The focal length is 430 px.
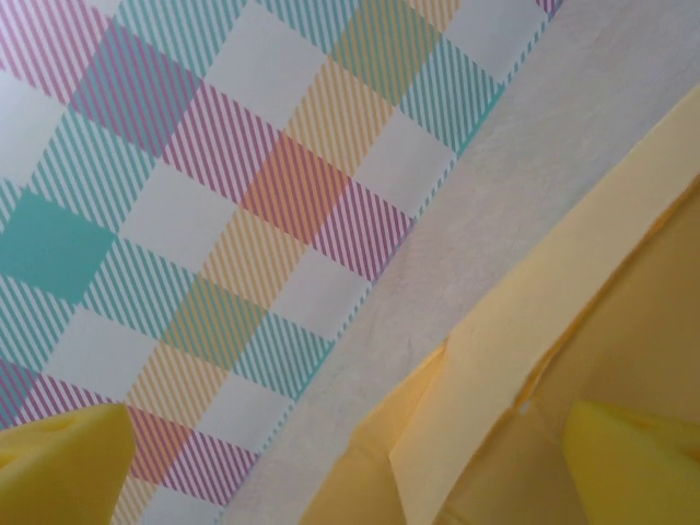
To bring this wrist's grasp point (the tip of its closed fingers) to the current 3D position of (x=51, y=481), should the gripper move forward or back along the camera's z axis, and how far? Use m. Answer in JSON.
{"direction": "back", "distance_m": 0.023}

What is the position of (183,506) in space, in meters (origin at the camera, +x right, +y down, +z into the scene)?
(-0.204, 0.308, 0.539)

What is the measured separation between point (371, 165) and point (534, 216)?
203 millimetres

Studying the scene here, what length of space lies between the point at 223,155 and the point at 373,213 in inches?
6.73

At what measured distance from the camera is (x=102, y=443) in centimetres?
8.3

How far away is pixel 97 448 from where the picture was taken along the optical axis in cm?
8.2

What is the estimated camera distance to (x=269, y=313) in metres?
0.490

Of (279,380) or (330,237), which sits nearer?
(330,237)

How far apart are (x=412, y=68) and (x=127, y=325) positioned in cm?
40.8

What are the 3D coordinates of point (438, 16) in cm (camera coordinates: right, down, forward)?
(9.7, -25.4, 43.8)

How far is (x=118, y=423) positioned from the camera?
89 millimetres

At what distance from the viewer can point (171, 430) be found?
505 mm

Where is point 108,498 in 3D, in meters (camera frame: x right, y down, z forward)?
(-0.048, 0.047, 0.086)

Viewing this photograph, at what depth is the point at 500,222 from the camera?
0.339 meters

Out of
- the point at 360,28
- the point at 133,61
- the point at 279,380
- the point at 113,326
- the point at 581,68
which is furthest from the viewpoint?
the point at 279,380

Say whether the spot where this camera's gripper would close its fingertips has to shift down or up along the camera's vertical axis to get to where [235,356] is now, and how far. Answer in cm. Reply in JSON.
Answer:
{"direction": "down", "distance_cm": 7.1}

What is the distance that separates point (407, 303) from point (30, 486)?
34.9 cm

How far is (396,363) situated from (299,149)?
9.33 inches

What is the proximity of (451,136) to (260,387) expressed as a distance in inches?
14.39

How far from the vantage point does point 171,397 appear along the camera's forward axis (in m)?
0.493

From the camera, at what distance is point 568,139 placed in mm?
318

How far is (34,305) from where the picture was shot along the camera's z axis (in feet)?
1.418

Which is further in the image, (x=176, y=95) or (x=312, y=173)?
(x=312, y=173)

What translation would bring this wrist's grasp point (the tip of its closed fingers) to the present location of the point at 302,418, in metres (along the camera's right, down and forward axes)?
(-0.045, 0.132, 0.370)

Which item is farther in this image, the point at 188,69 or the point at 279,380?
the point at 279,380

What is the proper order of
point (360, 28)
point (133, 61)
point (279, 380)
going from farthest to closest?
point (279, 380) > point (360, 28) > point (133, 61)

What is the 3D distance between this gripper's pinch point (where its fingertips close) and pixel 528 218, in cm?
26.7
